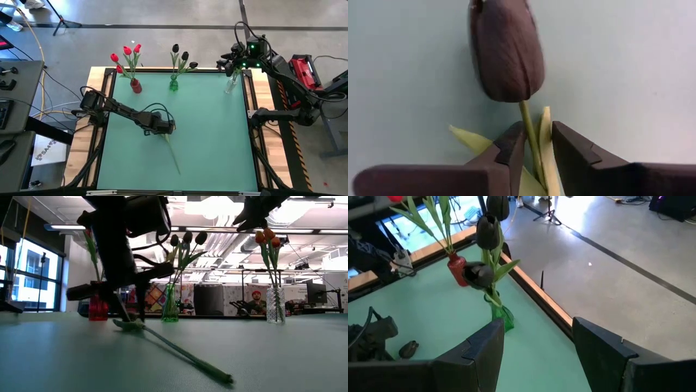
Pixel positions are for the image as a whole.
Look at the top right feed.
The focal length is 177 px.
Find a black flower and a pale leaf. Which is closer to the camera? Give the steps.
Black flower: pixel (506, 50), depth ≈ 6.3 cm
Pale leaf: pixel (545, 142), depth ≈ 9.7 cm
Compare the depths: 6.3 < 9.7
Answer: black flower
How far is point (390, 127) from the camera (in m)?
0.083
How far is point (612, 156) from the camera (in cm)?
6.4
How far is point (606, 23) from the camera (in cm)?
9.8
